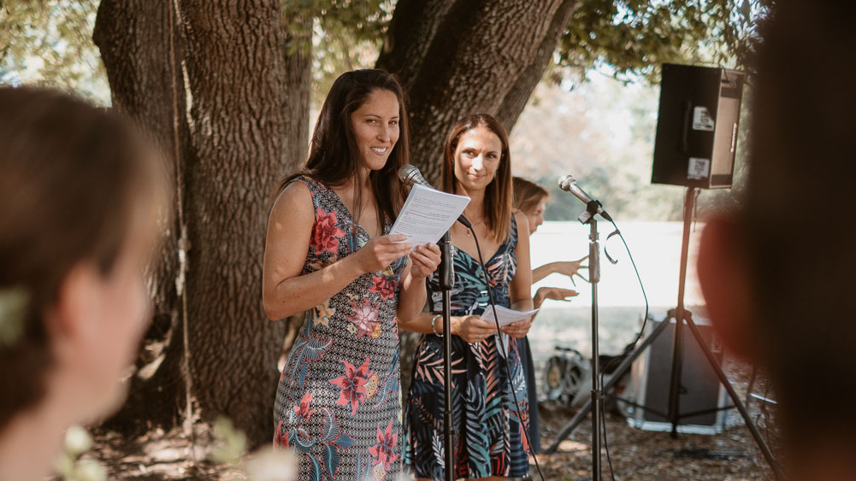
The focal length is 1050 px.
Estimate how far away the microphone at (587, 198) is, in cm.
407.8
